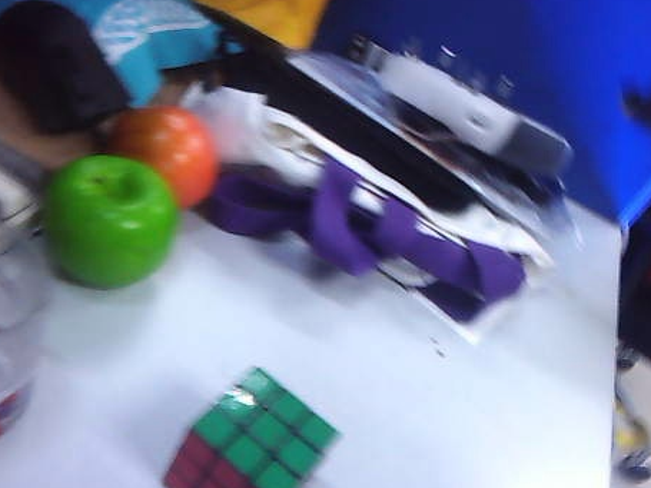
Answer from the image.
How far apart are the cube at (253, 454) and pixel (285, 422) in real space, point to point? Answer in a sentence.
The 3D distance between the cube at (253, 454) and pixel (285, 422) comes to 2.6 centimetres.
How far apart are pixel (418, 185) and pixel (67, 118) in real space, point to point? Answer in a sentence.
The 3D distance between pixel (418, 185) and pixel (67, 118) comes to 28.0 centimetres.
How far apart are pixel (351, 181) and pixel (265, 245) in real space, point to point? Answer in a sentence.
The 3D distance between pixel (351, 181) and pixel (265, 245) comes to 8.4 centimetres.
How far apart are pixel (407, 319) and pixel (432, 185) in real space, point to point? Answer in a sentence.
The 3D distance between pixel (407, 319) and pixel (432, 185) comes to 12.7 centimetres.
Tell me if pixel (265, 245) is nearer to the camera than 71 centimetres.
Yes.
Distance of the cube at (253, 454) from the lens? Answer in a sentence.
The camera sees the cube at (253, 454) at a depth of 30.0 centimetres.
